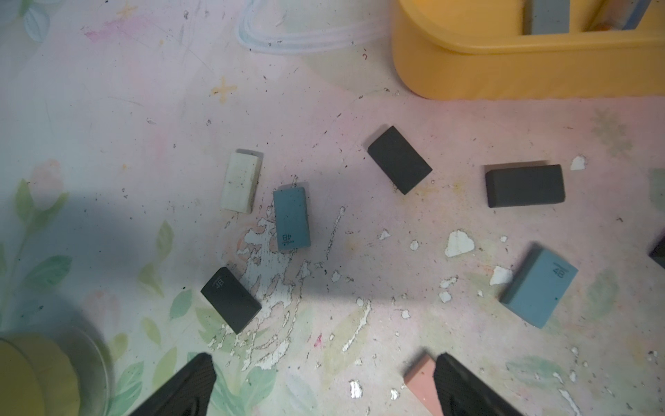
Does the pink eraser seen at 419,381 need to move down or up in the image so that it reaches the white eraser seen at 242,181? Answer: up
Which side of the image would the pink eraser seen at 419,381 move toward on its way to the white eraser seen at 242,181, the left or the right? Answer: left
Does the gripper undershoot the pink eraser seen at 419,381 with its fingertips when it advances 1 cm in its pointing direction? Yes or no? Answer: yes
